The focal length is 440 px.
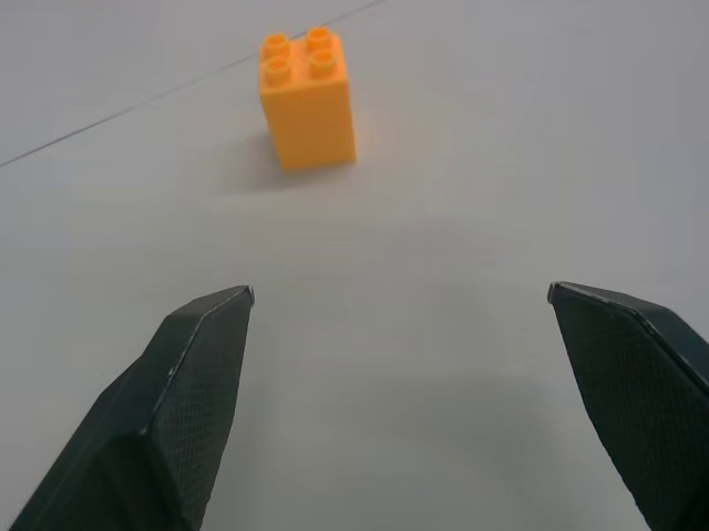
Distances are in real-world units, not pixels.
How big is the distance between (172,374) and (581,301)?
0.075 m

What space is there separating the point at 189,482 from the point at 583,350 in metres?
0.075

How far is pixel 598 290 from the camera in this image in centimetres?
8.8

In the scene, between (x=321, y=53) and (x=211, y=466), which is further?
(x=321, y=53)

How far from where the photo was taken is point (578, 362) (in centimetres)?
8.8

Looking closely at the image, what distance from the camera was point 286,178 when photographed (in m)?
0.168

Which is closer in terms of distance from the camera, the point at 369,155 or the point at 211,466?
the point at 211,466

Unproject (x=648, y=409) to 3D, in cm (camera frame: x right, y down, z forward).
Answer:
(4.6, 2.2, 6.7)

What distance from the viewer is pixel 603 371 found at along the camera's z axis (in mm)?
79

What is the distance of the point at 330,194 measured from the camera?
6.35 inches

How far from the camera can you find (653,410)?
0.217 feet

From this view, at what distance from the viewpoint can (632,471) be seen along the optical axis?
7.2 centimetres

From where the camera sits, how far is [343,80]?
5.59 inches

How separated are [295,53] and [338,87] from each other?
22mm

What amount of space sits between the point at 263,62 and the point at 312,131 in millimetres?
28

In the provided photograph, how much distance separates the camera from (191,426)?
0.066 m

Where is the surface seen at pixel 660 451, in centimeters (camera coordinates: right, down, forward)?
(4.6, 2.8, 6.5)

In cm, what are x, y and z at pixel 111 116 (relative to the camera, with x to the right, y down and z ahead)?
(-11.5, -7.1, 20.3)

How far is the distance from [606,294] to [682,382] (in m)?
0.026
